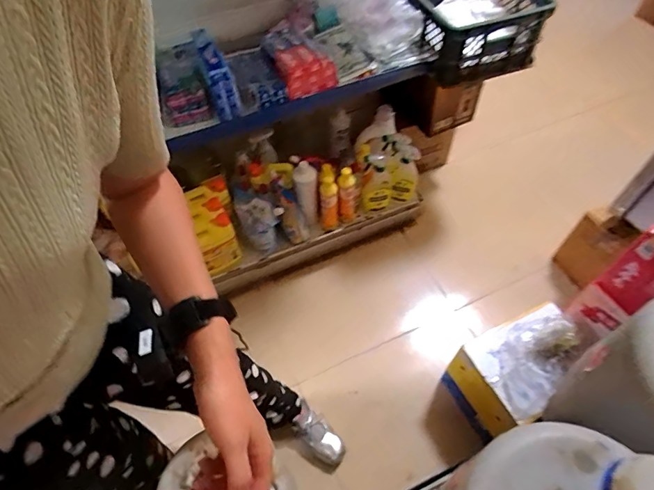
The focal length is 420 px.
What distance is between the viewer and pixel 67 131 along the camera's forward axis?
0.854ft

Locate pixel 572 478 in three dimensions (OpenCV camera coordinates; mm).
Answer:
(292, 277, 502)

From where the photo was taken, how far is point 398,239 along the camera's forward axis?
1702 millimetres

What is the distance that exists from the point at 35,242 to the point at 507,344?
3.517 feet

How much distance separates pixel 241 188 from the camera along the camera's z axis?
1.346 meters

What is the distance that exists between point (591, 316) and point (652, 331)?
1.565 ft

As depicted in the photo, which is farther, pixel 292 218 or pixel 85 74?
pixel 292 218

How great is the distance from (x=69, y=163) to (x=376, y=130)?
124.2 centimetres

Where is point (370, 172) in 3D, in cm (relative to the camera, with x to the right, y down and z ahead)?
(14.3, -24.0, 139.5)

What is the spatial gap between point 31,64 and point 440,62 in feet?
3.465

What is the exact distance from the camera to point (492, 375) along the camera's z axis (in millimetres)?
1075

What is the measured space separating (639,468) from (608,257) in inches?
40.86

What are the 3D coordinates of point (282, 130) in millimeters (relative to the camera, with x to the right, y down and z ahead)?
(-147, -380, 1405)

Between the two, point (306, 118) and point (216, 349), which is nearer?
point (216, 349)

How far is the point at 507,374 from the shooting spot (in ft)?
3.486

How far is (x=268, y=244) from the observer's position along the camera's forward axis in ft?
4.614

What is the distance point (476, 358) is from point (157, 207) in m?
0.932

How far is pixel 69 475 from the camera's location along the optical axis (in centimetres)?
67.3

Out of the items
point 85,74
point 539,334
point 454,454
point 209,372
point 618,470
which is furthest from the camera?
point 454,454

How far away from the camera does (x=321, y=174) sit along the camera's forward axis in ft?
4.414

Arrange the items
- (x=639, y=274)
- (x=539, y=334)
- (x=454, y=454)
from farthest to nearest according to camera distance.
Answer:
(x=454, y=454) → (x=539, y=334) → (x=639, y=274)

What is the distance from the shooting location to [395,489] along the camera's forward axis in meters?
1.162

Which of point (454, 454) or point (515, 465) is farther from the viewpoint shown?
point (454, 454)
